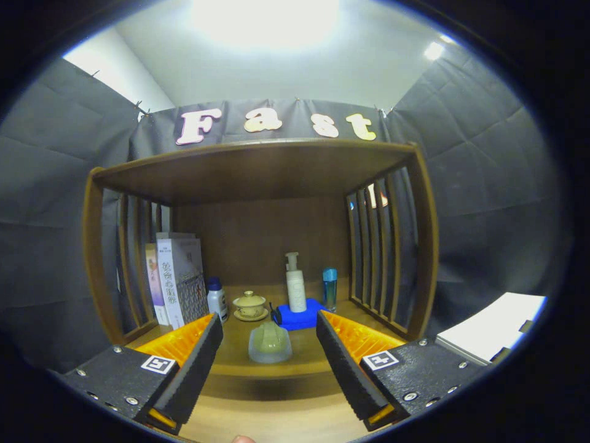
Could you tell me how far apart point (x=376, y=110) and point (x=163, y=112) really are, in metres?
About 1.733 metres.
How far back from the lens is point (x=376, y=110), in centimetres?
Close to 142.1 centimetres.
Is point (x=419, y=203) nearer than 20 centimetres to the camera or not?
no
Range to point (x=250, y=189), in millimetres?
Approximately 455 millimetres.
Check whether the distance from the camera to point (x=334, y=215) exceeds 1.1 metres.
no
